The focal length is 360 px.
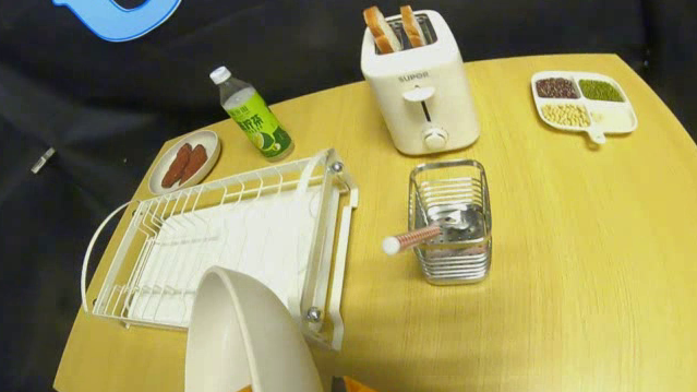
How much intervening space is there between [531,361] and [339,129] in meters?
0.51

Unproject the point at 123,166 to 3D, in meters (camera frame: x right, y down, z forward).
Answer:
(-0.736, -0.137, 1.018)

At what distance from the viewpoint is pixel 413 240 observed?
290 mm

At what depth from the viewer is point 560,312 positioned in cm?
28.9

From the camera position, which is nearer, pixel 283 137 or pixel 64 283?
pixel 283 137

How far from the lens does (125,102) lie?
0.81m

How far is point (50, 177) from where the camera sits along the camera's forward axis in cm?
86.6

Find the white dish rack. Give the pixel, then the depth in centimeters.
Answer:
(223, 238), 52.8 centimeters

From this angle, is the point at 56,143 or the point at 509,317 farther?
the point at 56,143

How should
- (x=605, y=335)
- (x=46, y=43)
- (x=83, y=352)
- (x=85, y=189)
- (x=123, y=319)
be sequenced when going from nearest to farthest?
(x=605, y=335) → (x=123, y=319) → (x=83, y=352) → (x=46, y=43) → (x=85, y=189)

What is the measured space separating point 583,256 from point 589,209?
7.1cm

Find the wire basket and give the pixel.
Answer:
(451, 223)

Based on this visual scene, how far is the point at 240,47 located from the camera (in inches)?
27.56

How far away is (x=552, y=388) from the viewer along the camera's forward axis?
0.24 m

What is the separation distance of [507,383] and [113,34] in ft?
3.30

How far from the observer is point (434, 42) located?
41.1cm

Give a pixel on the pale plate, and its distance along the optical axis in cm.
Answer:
(257, 380), 9.4 cm

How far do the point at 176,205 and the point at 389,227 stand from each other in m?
0.43

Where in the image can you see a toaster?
[420,96]

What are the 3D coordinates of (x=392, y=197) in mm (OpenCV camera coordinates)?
(59, 1, 476)

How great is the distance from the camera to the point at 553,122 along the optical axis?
17.25 inches
